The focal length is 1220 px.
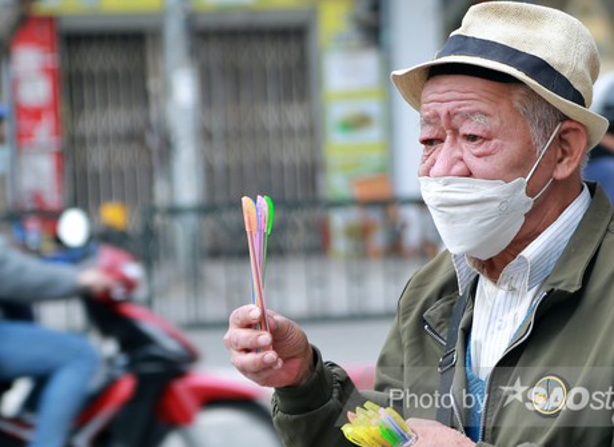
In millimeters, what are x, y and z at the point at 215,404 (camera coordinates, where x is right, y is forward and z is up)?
(-355, 4748, -705)

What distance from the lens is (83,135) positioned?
567 inches

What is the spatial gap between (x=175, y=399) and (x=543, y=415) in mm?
3002

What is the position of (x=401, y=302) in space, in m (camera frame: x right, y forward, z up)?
(0.17, 2.19, -0.14)

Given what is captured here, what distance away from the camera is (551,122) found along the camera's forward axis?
1.92m

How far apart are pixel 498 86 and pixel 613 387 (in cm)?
49

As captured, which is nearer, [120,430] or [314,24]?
[120,430]

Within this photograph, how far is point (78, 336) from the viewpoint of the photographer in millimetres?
4615

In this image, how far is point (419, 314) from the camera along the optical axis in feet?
6.93

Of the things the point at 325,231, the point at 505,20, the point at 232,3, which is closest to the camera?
the point at 505,20

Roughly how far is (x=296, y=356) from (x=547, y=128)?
1.81 ft

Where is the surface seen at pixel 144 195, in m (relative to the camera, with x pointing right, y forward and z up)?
(-1.94, 14.62, 0.34)

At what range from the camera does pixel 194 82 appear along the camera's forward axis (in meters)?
12.1

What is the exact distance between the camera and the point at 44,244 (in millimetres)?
8629

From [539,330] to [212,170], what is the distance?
12.9 meters

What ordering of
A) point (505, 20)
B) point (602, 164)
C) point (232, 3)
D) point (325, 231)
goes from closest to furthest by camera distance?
1. point (505, 20)
2. point (602, 164)
3. point (325, 231)
4. point (232, 3)

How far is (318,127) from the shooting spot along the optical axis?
14.5 meters

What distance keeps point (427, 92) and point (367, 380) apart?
2123 mm

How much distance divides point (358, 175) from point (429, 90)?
40.7 ft

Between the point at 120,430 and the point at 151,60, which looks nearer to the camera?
the point at 120,430

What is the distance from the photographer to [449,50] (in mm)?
1937

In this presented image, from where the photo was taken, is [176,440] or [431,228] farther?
[431,228]

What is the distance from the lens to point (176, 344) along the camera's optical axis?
15.4 feet
